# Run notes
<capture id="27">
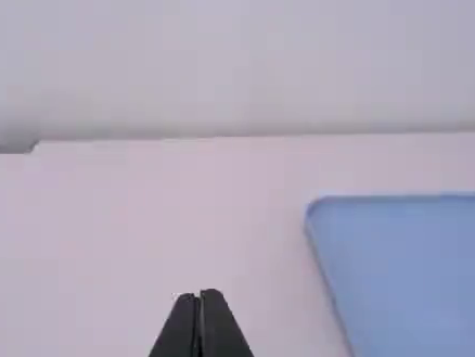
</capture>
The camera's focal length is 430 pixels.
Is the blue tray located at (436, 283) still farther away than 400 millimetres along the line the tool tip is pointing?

No

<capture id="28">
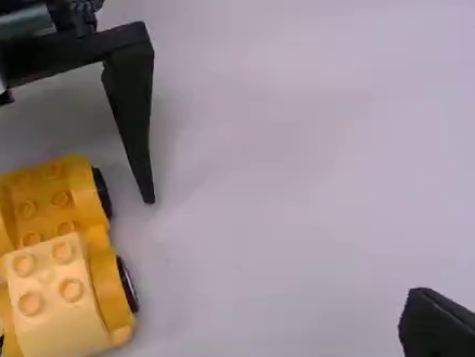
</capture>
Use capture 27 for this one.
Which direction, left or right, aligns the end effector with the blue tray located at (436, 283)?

The blue tray located at (436, 283) lies to the gripper's right.

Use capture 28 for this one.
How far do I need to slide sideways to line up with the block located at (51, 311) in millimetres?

Measured left/right from the fingertips, the block located at (51, 311) sits 59 millimetres left.

